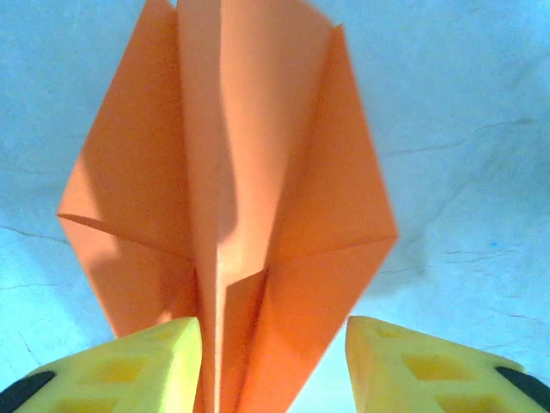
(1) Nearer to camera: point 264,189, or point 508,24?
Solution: Point 264,189.
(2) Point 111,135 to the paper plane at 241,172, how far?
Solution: ~4.2cm.
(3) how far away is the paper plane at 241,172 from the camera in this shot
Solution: ~10.7cm.
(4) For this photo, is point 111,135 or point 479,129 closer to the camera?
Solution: Point 111,135.
